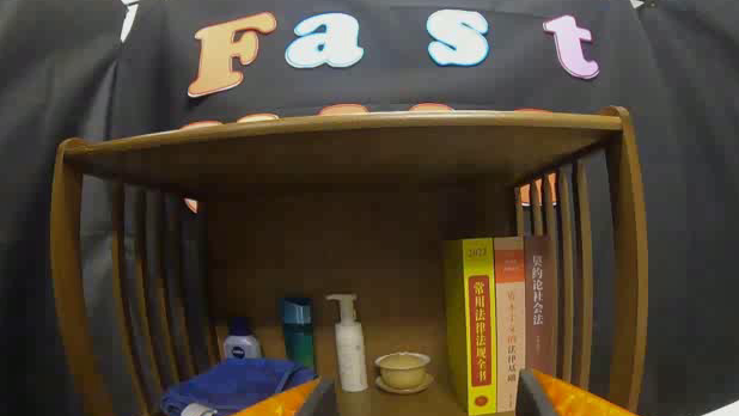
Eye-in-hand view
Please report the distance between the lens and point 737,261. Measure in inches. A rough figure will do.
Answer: approximately 35 inches
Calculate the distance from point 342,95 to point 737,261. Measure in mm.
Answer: approximately 1565 millimetres
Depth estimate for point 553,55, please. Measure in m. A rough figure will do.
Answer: approximately 1.37 metres
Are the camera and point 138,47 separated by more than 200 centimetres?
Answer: no
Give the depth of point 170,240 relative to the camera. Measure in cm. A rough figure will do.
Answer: approximately 57 centimetres
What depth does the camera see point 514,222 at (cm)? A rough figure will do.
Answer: approximately 62 centimetres
